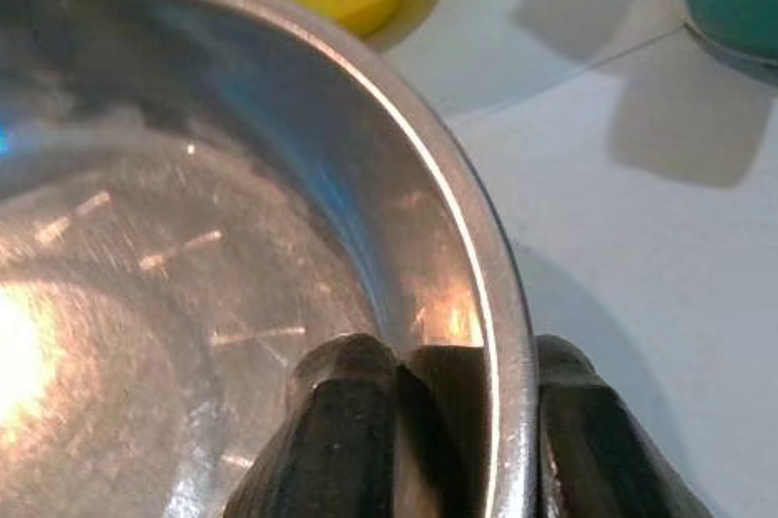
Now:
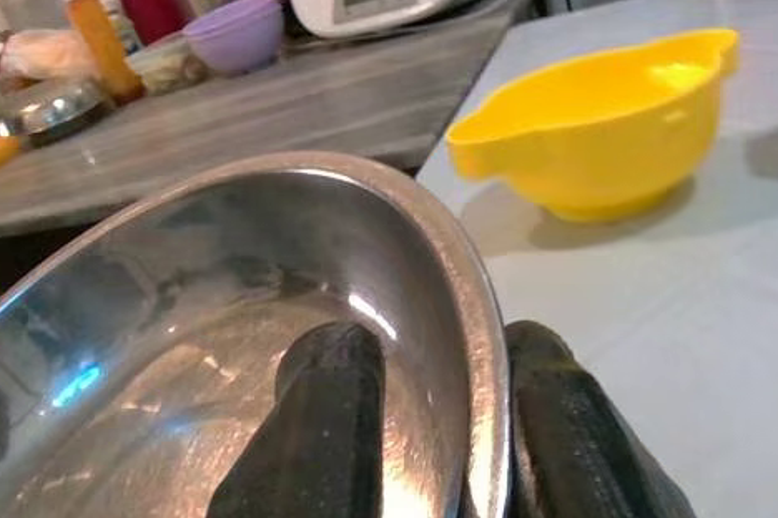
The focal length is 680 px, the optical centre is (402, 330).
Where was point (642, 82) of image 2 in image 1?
out of view
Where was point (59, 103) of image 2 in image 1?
out of view
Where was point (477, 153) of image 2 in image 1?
out of view
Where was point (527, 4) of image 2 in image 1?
out of view
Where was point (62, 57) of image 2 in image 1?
out of view
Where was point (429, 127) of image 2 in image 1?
out of view
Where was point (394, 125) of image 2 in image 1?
out of view
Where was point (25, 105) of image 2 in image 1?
out of view
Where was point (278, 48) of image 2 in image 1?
out of view
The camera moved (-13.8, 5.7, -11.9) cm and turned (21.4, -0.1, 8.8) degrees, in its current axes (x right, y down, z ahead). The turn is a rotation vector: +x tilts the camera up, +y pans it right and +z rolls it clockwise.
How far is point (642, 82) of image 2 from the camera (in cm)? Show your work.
Match in image 1: out of view, so can't triangulate
Estimated depth ≈ 32.6 cm
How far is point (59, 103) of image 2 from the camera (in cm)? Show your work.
Match in image 1: out of view, so can't triangulate
Estimated depth ≈ 92.6 cm
